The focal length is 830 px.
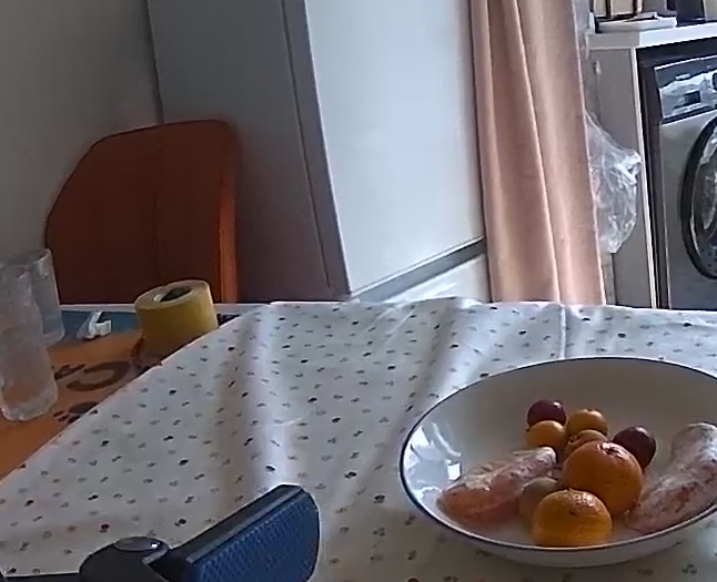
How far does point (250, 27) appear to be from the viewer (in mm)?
1340

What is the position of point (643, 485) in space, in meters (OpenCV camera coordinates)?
(0.151, 0.106, 0.421)

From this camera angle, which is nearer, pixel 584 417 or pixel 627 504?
pixel 627 504

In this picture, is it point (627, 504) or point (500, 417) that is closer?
point (627, 504)

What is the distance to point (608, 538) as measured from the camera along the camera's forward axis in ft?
1.28

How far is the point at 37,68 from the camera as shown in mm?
1503

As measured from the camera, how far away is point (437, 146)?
143.5cm

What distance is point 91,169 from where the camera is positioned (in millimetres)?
1574

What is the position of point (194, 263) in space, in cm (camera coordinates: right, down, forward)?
(-28.2, -4.6, 139.8)

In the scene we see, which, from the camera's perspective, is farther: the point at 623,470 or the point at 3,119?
the point at 3,119

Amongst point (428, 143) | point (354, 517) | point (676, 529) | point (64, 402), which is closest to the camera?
point (676, 529)

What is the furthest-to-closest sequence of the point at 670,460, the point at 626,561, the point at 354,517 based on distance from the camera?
the point at 354,517 → the point at 670,460 → the point at 626,561

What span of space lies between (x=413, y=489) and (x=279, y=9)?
100.5cm

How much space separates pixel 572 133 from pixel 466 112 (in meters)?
0.22

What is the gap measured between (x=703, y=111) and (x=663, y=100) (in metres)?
0.18

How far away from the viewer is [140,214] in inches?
59.32

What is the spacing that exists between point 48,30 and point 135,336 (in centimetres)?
90.3

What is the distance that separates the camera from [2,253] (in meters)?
1.52

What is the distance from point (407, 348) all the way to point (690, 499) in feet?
1.16

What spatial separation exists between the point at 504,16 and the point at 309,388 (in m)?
0.98

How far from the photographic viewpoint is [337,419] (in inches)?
24.40

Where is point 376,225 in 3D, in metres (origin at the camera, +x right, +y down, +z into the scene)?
(0.029, -0.108, 1.372)

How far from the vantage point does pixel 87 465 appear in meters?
0.61
